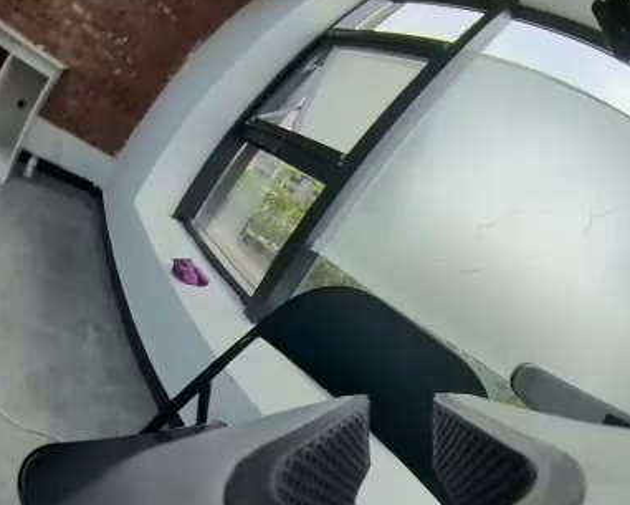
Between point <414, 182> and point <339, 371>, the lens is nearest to point <339, 371>.
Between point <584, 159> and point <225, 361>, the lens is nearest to point <225, 361>.
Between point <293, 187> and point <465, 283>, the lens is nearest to point <465, 283>.
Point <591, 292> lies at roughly 17.7 in from the camera.
